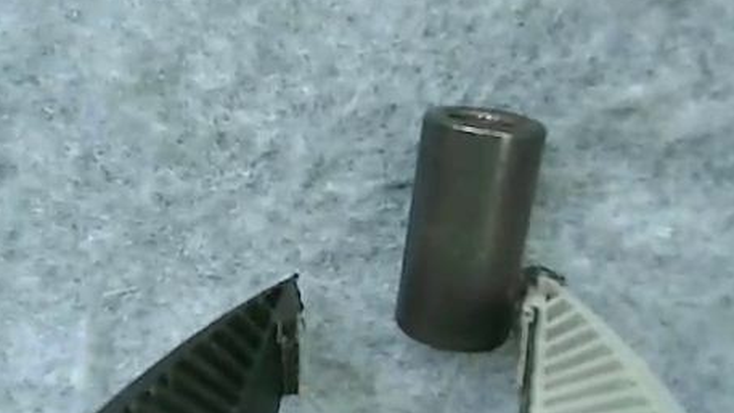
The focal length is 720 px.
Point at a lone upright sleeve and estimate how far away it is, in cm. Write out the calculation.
Pixel: (469, 230)
Endpoints: (448, 349), (487, 108)
Size in the image = √((487 - 448)² + (349 - 108)²) = 244 px
True size ≈ 4.3 cm
Depth = focal length · true size / size in the image = 720 · 4.3 / 244 = 12.7 cm
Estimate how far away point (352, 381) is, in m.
0.16
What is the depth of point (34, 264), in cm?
16.0
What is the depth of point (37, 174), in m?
0.15
